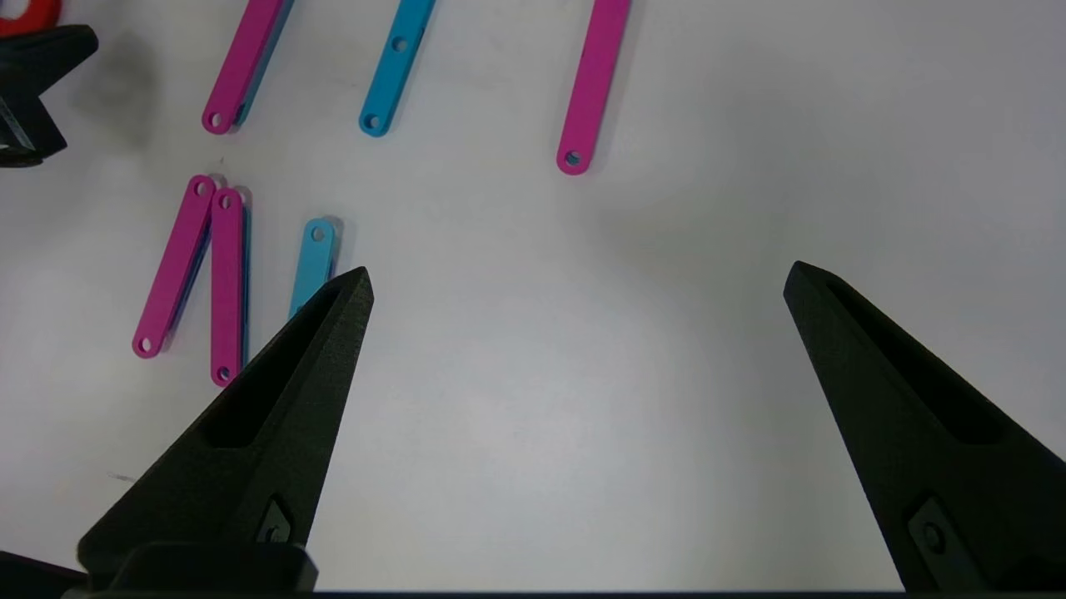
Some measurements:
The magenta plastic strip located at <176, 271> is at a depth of 356 mm.
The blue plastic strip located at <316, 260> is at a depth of 339 mm.
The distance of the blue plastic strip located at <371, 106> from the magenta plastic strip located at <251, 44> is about 91 mm.
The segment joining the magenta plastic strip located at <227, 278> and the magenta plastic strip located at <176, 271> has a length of 40 mm.
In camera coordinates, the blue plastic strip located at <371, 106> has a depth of 334 mm.
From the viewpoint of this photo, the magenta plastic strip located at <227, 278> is 349 mm away.
